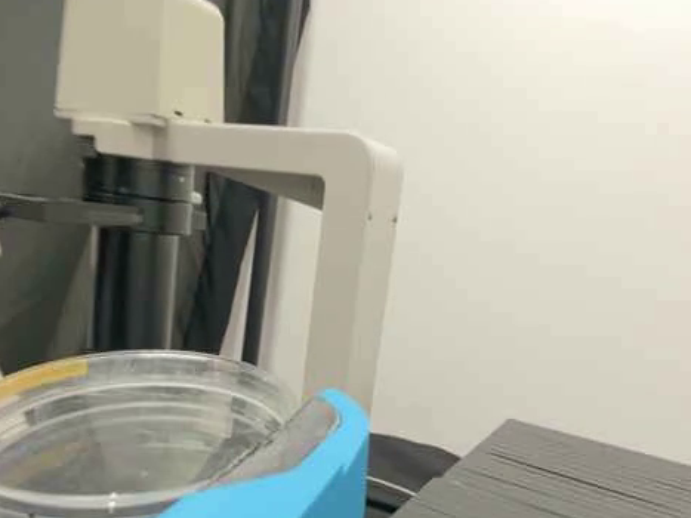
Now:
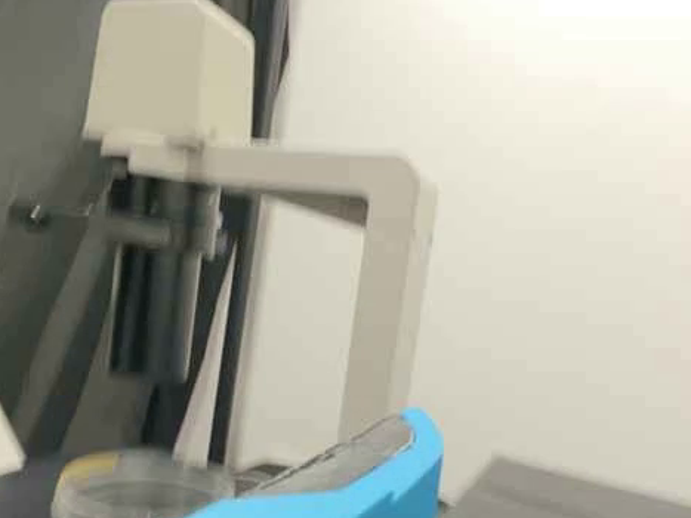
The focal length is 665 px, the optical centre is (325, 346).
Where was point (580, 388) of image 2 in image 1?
[600, 344]
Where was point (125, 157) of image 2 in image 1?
[91, 136]
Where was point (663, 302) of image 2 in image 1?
[687, 255]
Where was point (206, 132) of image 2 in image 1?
[170, 110]
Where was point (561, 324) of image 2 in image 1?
[581, 280]
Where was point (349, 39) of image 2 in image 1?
out of view
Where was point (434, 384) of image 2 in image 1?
[452, 342]
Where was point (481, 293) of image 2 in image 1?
[499, 249]
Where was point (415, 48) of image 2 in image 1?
out of view
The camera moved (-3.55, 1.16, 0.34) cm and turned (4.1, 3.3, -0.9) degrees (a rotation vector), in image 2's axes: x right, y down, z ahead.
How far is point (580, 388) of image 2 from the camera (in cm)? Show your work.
Match in image 1: (600, 344)
Lens distortion: small
Without the rotation = (600, 344) rotated by (-4.1, -3.3, 0.9) degrees = (556, 395)
Parallax in x = 556 - 580 = -24 px
Pixels from centre = 556 - 325 = 231 px
Depth = (focal length × move right - pixels from centre × move ahead) / parallax = (665 × (-3.55) - 231 × 0.34) / (-24) = (-2360.75 - 78.54) / (-24) = -2439.29 / (-24) = 101.6 cm
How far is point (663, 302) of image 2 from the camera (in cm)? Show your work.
Match in image 1: (687, 255)
Lens distortion: small
Without the rotation = (687, 255) rotated by (-4.1, -3.3, 0.9) degrees = (638, 310)
Parallax in x = 638 - 663 = -25 px
Pixels from centre = 638 - 325 = 313 px
Depth = (focal length × move right - pixels from centre × move ahead) / parallax = (665 × (-3.55) - 313 × 0.34) / (-25) = (-2360.75 - 106.42) / (-25) = -2467.17 / (-25) = 98.7 cm
